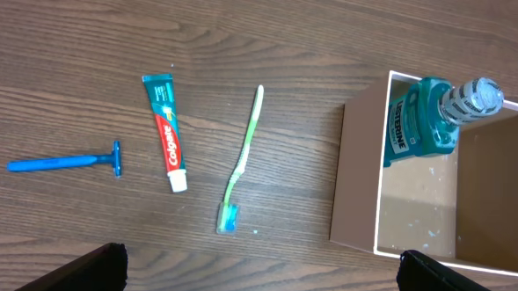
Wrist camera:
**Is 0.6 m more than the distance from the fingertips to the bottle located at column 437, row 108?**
Yes

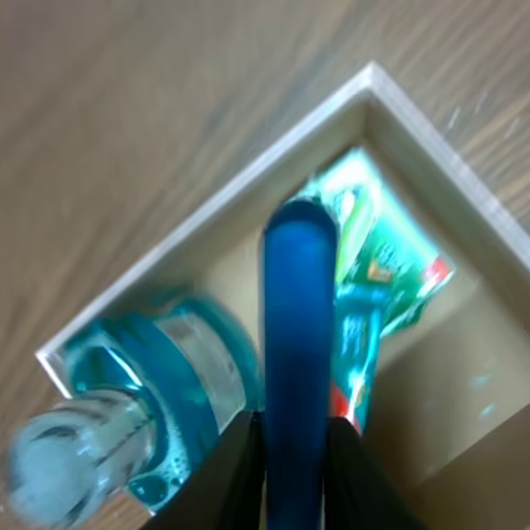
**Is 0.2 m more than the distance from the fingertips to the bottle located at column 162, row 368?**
Yes

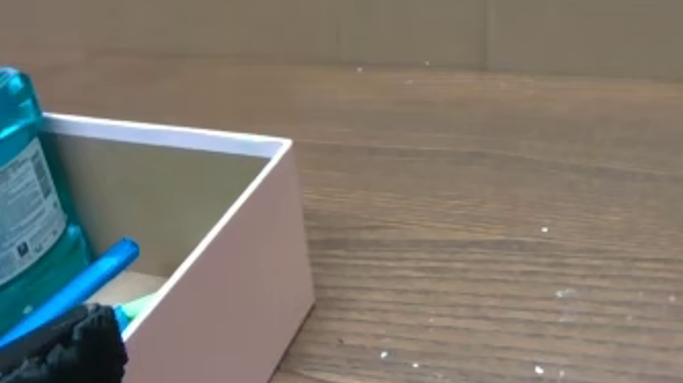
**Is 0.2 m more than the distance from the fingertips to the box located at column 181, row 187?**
No

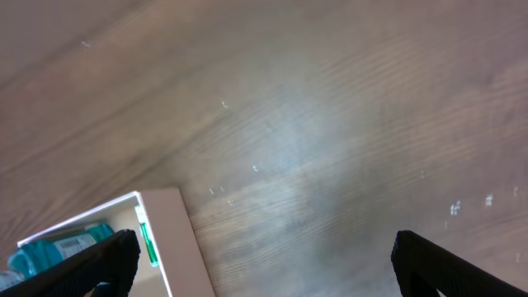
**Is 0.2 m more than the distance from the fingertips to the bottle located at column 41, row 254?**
No

